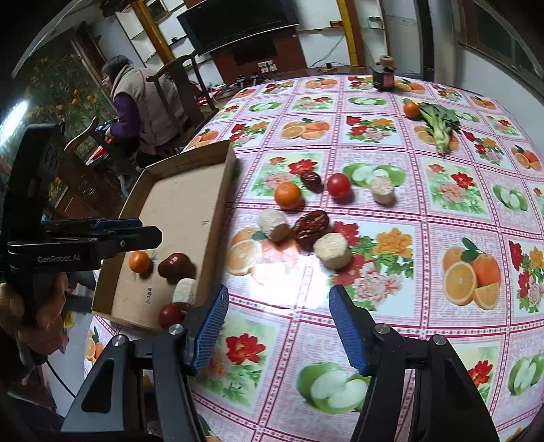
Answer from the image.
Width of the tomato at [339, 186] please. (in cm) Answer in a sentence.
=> The width across the tomato at [339, 186] works out to 2.9 centimetres.
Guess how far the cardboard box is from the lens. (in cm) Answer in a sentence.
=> The cardboard box sits 33.4 centimetres from the camera.
